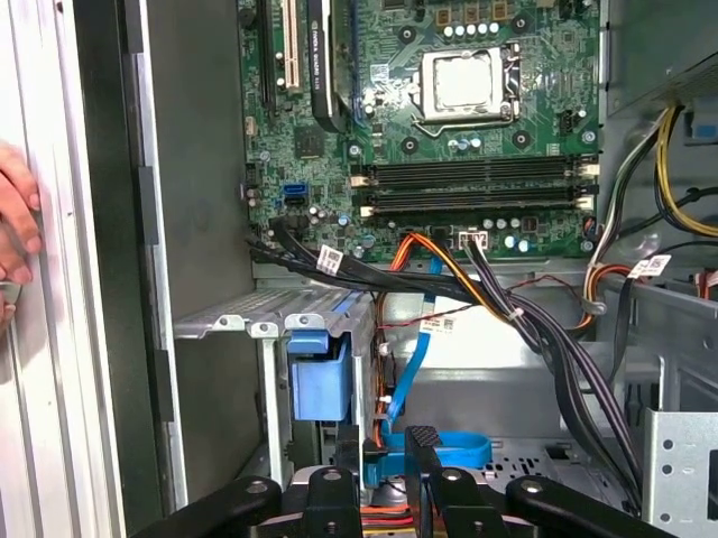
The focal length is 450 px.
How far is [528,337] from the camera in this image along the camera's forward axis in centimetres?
25.7

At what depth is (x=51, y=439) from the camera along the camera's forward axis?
401 millimetres

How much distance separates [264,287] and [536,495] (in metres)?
0.271

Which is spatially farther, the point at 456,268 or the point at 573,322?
the point at 573,322

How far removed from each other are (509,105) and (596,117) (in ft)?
0.189

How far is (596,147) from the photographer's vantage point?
295 mm

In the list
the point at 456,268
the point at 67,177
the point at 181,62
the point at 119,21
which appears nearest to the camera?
the point at 119,21

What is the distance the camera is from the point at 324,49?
0.808 ft

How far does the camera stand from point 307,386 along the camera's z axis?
0.192 m

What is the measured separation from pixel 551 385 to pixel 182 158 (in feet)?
0.973

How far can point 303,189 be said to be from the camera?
321 mm

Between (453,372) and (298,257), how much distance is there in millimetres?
158

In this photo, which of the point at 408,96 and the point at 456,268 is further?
the point at 408,96

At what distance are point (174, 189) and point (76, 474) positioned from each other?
33.0 centimetres

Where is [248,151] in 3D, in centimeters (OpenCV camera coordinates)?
(-8.0, -9.1, 32.7)

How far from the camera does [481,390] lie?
34.2 centimetres

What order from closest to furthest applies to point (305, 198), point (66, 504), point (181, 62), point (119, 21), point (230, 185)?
point (119, 21) → point (181, 62) → point (230, 185) → point (305, 198) → point (66, 504)

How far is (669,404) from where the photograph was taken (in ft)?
0.717

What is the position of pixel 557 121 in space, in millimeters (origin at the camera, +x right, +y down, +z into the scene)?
(135, -104, 298)

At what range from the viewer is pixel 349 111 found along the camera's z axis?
0.970ft

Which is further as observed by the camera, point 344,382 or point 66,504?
point 66,504

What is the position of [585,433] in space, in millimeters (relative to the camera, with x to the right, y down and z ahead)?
(110, 76, 213)

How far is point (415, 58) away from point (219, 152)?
0.149m
